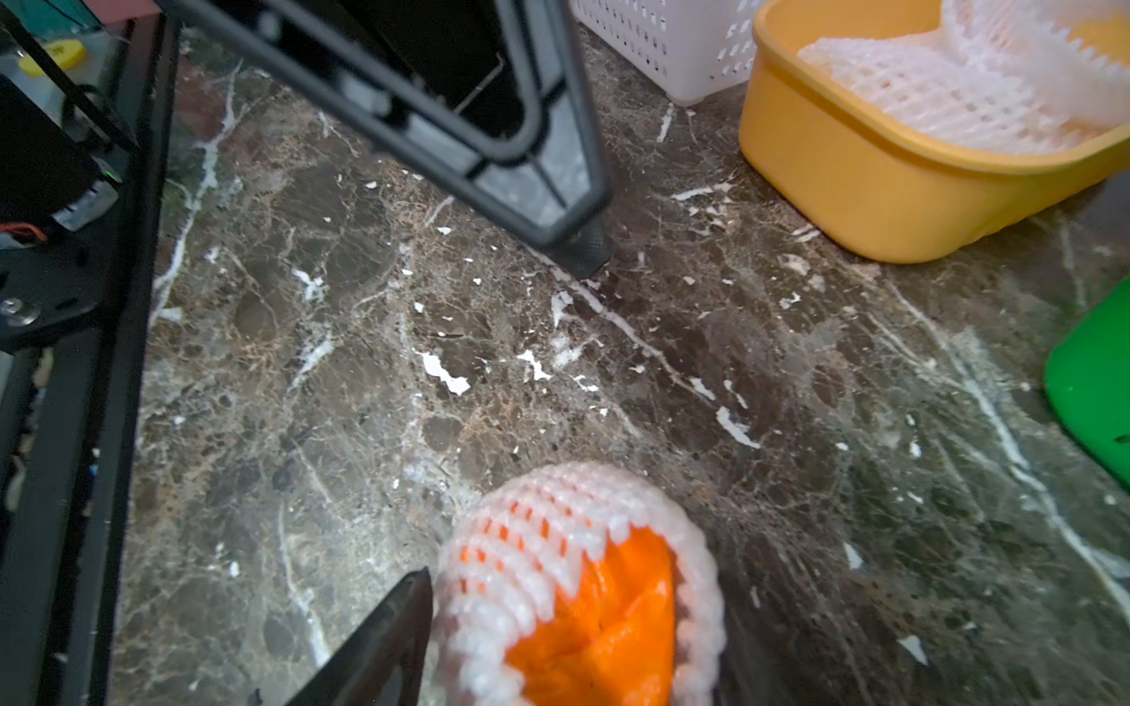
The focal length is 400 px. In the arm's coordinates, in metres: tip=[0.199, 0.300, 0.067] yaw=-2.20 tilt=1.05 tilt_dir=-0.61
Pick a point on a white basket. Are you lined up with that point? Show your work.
White basket: pixel (684, 40)
Spot straight below the gripper: (562, 589)
Offset right in the picture ≈ 0.074 m
Offset up in the picture ≈ 0.283 m
Picture right, in the arm's axes = (cos(yaw), sin(yaw)) = (cos(-2.20), sin(-2.20)) = (-0.589, -0.808)
Picture up, in the arm's axes = (-sin(yaw), cos(yaw)) = (0.808, -0.589)
Move = offset right × picture right + offset up × picture up = 0.074 × (-0.589, -0.808) + 0.283 × (0.808, -0.589) = (0.185, -0.226) m
Target = tip + move = (0.199, 0.300) + (0.185, -0.226) = (0.384, 0.074) m
Distance to move = √(0.185² + (-0.226)²) = 0.292 m
Lined up (within 0.02 m)? 0.292 ≥ 0.02, so no
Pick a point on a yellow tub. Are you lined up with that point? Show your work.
Yellow tub: pixel (900, 195)
Spot straight below the gripper: (562, 589)
Offset right in the picture ≈ 0.149 m
Offset up in the picture ≈ 0.147 m
Picture right, in the arm's axes = (cos(yaw), sin(yaw)) = (cos(-2.20), sin(-2.20)) = (-0.589, -0.808)
Picture up, in the arm's axes = (-sin(yaw), cos(yaw)) = (0.808, -0.589)
Move = offset right × picture right + offset up × picture up = 0.149 × (-0.589, -0.808) + 0.147 × (0.808, -0.589) = (0.031, -0.207) m
Target = tip + move = (0.199, 0.300) + (0.031, -0.207) = (0.230, 0.093) m
Distance to move = √(0.031² + (-0.207)²) = 0.209 m
Lined up (within 0.02 m)? 0.209 ≥ 0.02, so no
